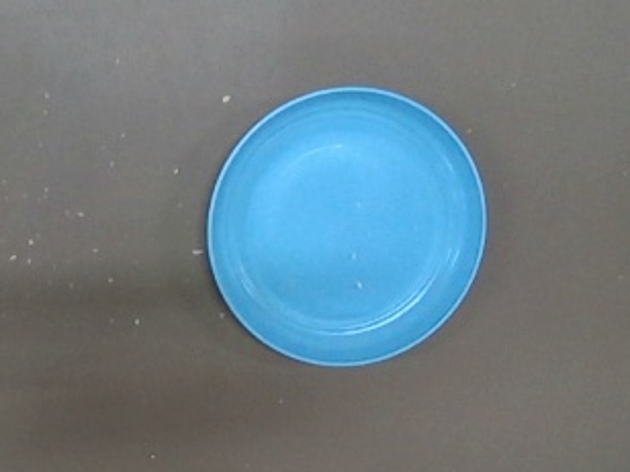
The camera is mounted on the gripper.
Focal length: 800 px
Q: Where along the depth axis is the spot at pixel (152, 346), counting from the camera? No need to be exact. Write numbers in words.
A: five hundred seventy-seven millimetres
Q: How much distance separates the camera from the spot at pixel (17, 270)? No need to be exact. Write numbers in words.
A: five hundred forty-eight millimetres
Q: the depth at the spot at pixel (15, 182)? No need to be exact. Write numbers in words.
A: five hundred thirty-nine millimetres
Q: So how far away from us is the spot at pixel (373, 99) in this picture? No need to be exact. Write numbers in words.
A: five hundred sixty-six millimetres
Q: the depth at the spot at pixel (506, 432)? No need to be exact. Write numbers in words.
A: six hundred forty-five millimetres
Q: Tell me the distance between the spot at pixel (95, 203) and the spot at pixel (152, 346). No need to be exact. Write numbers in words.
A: one hundred fourteen millimetres
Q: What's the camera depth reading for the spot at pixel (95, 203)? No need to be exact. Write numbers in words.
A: five hundred fifty-three millimetres
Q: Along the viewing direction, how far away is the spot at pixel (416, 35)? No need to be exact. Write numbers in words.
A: five hundred eighty-two millimetres
